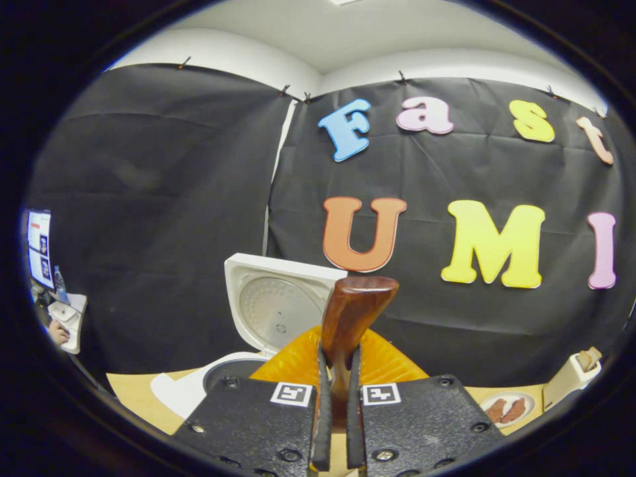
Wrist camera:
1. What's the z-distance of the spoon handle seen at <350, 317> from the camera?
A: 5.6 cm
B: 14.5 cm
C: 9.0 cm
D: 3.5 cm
C
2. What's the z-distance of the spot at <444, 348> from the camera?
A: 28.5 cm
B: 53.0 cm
B
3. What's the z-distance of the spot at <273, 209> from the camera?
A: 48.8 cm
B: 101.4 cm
B
